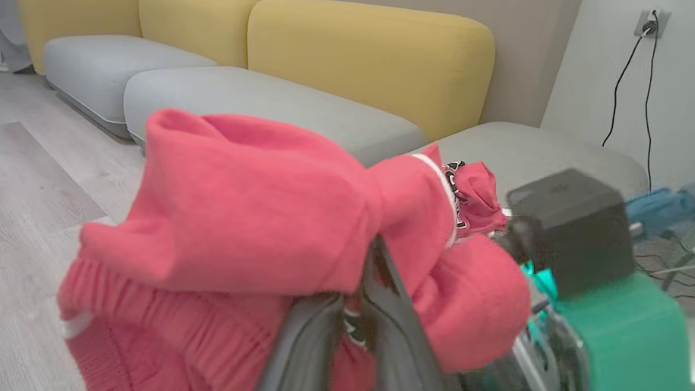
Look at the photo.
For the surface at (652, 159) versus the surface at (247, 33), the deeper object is the surface at (247, 33).
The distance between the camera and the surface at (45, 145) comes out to 1.63 meters.
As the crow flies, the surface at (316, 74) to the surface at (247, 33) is 0.53 meters.
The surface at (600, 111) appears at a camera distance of 1.35 meters.
